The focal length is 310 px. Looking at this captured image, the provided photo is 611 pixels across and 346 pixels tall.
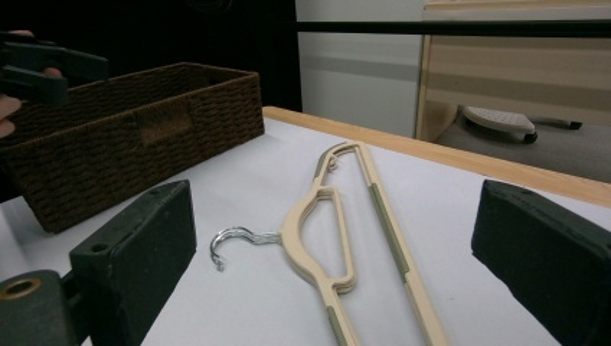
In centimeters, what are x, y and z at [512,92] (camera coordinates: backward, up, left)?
(-128.3, 32.9, -85.7)

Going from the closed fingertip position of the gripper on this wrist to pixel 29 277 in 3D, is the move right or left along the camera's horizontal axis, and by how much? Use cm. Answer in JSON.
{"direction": "left", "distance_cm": 5.9}

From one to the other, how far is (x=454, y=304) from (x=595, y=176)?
1632mm

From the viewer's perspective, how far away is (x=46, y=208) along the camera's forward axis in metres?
0.388

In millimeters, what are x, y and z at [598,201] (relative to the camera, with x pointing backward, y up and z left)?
(-392, -36, -371)

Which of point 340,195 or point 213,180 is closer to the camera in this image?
point 340,195

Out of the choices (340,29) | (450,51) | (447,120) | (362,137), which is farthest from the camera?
(447,120)

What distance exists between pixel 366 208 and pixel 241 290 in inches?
7.10

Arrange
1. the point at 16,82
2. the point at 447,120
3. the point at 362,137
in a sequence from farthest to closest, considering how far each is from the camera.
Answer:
1. the point at 447,120
2. the point at 362,137
3. the point at 16,82

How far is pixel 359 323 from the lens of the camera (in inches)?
10.41

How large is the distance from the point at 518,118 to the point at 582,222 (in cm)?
201.9

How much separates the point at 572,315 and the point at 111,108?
2.456 feet

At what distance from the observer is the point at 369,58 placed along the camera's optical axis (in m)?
1.558

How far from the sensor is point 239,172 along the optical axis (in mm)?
503

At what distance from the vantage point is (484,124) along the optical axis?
179.7 centimetres

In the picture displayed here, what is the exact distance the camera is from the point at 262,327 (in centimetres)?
26.9

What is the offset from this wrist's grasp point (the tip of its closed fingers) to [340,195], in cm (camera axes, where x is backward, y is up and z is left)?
(-31.3, -2.4, -4.0)

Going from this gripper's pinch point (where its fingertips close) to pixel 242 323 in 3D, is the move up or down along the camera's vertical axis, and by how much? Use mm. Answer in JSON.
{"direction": "down", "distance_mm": 126}

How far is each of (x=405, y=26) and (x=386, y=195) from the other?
2.950ft

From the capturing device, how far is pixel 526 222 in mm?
76

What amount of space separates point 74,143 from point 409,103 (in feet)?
4.778

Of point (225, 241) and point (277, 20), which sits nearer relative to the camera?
point (225, 241)

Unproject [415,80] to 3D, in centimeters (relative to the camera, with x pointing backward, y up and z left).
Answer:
(-148.8, 44.2, -52.8)

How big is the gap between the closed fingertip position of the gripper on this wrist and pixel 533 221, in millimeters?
60

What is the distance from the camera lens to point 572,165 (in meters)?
1.492

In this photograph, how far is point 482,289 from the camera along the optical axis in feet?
0.924

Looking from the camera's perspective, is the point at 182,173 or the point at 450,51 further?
the point at 450,51
